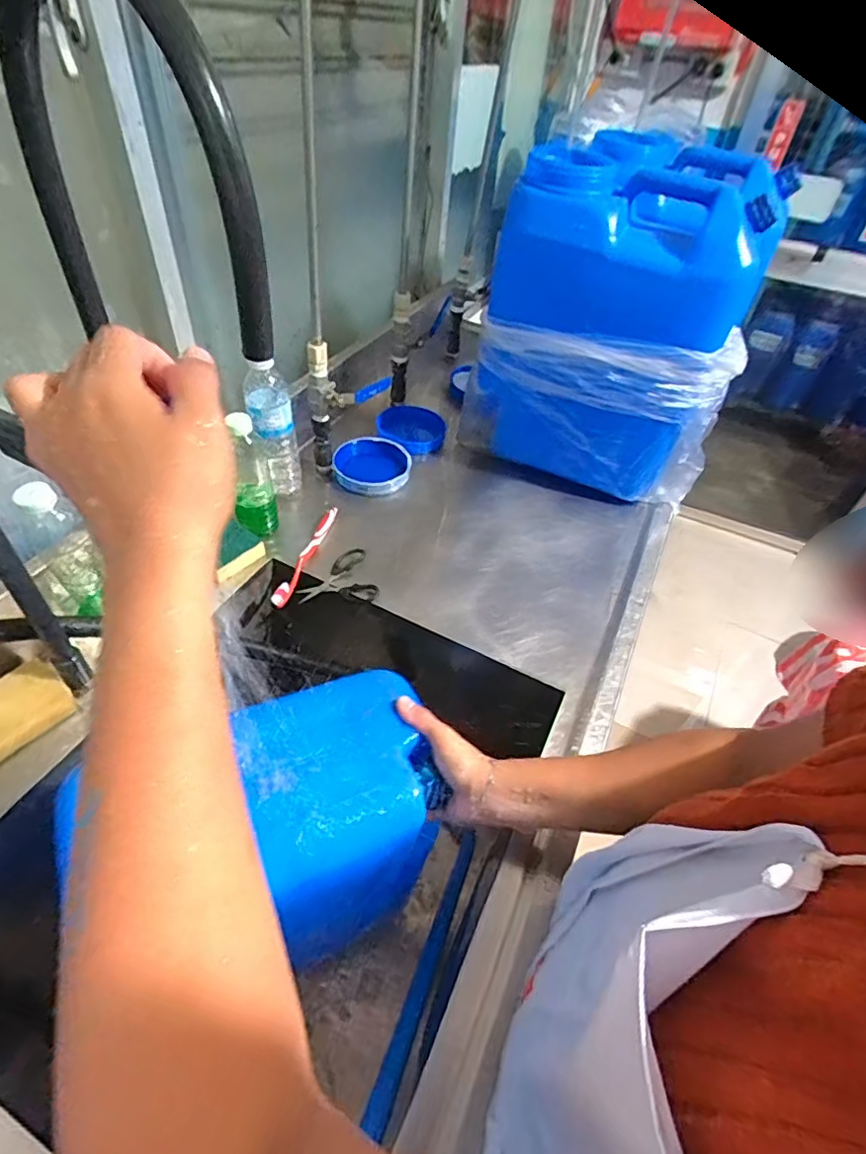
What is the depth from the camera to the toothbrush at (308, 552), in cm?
75.9
